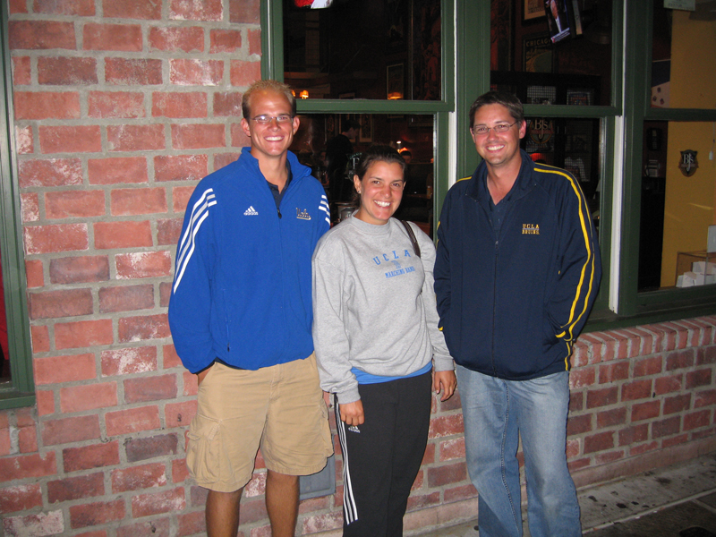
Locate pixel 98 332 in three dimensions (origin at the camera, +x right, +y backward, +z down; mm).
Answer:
(-1106, -2318, 272)

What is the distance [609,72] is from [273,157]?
7.29ft

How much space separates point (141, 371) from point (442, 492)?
1684 mm

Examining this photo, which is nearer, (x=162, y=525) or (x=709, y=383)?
(x=162, y=525)

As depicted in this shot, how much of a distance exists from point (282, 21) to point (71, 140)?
106 centimetres

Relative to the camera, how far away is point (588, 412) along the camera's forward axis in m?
3.18

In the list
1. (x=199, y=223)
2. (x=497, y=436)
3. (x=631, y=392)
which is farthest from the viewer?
(x=631, y=392)

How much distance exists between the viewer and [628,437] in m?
3.31

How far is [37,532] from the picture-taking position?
232cm

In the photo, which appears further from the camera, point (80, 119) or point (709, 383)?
point (709, 383)

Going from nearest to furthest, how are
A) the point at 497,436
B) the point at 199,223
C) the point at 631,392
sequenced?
the point at 199,223 < the point at 497,436 < the point at 631,392

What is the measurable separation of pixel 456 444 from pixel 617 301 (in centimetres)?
135

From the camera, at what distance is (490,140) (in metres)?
2.21

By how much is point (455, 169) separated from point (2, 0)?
2100 mm

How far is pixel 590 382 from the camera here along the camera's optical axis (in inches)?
124

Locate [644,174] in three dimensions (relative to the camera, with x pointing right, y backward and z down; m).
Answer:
(1.96, -3.72, -0.64)

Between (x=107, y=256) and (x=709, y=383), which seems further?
(x=709, y=383)

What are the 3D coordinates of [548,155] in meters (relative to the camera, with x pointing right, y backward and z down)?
(1.16, -3.32, -0.69)

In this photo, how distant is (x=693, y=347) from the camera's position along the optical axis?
340cm

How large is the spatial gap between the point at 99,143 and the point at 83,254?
18.2 inches

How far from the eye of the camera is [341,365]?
2.06 meters

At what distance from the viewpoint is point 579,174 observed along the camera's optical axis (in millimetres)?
3379

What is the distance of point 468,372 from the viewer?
238cm
